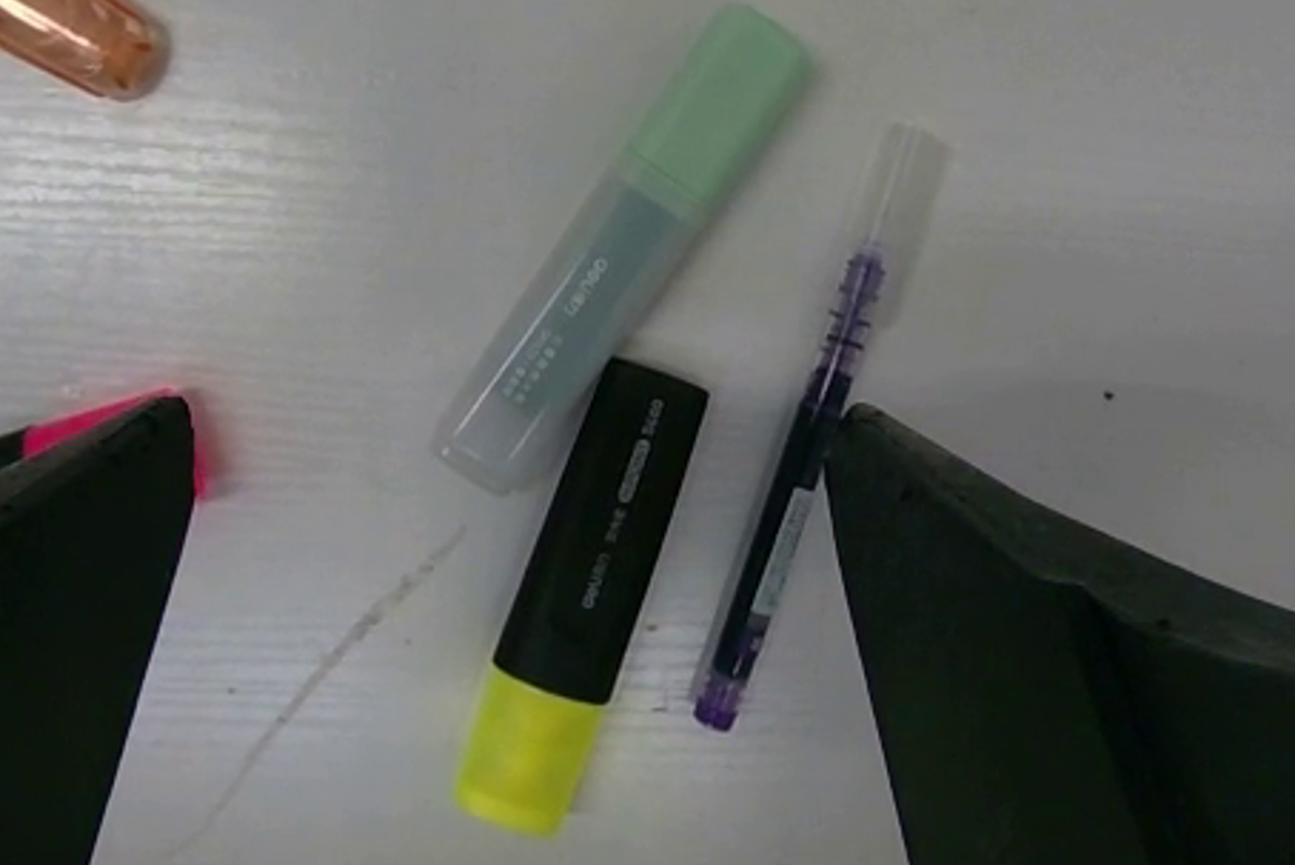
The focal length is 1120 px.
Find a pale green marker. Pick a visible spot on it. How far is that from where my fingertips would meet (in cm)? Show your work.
Where the fingertips would meet: pixel (505, 427), depth ~ 14.9 cm
Pale green marker: pixel (626, 249), depth ~ 23.9 cm
Ahead = object depth - fingertip depth = 23.9 - 14.9 = 9.0 cm
Right of the fingertips ~ 2.2 cm
Down from the fingertips ~ -2.6 cm
Distance = sqrt(ahead**2 + right**2 + down**2) = sqrt(9.0**2 + 2.2**2 + (-2.6)**2) = 9.6 cm
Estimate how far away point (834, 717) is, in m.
0.26
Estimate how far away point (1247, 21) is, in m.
0.25
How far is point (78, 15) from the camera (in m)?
0.24
